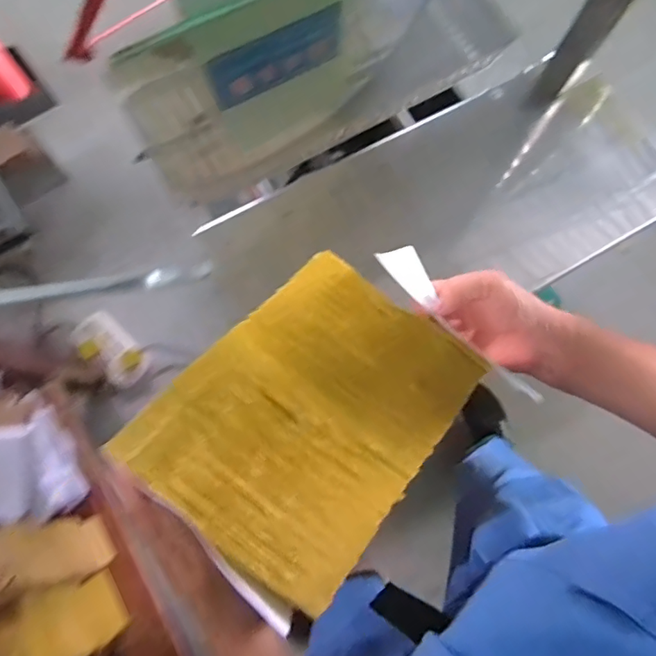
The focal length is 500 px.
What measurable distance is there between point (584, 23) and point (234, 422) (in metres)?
0.592

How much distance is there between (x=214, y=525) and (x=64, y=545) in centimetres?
60.8

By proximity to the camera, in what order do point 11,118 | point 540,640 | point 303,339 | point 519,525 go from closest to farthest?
1. point 540,640
2. point 303,339
3. point 519,525
4. point 11,118

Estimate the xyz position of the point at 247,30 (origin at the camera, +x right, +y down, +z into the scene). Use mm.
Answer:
(-122, -452, 723)

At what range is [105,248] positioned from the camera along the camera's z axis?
1484 mm

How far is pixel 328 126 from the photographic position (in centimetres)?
85.2

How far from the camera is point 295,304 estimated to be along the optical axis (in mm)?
376

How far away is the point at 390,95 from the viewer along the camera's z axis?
0.806 meters

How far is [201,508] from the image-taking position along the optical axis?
0.312m

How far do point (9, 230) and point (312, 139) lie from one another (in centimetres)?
77.9

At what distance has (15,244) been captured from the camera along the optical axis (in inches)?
46.65

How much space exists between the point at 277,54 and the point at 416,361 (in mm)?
607

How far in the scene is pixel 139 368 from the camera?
4.192 feet

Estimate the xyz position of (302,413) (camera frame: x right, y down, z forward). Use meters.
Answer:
(-0.017, 0.056, 0.350)

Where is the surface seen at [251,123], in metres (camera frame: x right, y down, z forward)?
(-0.131, -0.353, 0.835)

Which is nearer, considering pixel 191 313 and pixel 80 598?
pixel 80 598

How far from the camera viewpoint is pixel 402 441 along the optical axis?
1.179ft

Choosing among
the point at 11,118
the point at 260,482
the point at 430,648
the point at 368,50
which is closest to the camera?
the point at 430,648

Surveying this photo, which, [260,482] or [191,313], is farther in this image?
[191,313]

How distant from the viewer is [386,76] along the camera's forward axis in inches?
30.86

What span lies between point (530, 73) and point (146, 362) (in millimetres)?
1051

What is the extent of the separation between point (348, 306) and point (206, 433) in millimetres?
137

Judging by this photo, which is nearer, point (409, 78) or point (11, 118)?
point (409, 78)
